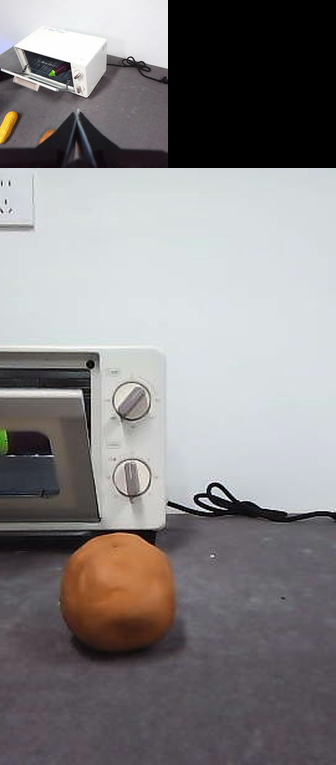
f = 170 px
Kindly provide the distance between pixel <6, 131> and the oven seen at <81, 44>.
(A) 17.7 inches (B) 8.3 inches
A

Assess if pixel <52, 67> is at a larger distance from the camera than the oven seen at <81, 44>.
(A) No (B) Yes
B

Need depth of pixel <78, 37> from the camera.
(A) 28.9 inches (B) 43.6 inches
A

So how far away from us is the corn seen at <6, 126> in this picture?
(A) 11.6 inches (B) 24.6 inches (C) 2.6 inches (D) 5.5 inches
B

